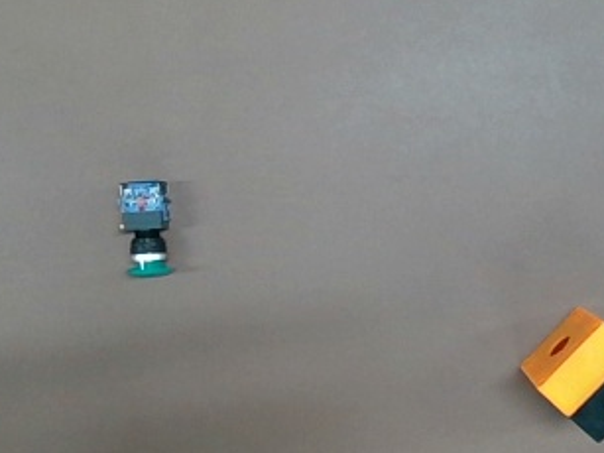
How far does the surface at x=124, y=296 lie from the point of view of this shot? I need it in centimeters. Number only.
66.5

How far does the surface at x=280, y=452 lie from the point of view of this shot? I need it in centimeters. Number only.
66.2

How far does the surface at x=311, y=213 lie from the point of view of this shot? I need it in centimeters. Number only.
64.6

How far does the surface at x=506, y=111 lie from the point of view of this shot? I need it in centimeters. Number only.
62.5

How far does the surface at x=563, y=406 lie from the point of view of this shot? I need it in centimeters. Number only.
56.1

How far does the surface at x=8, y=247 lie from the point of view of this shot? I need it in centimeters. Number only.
67.2

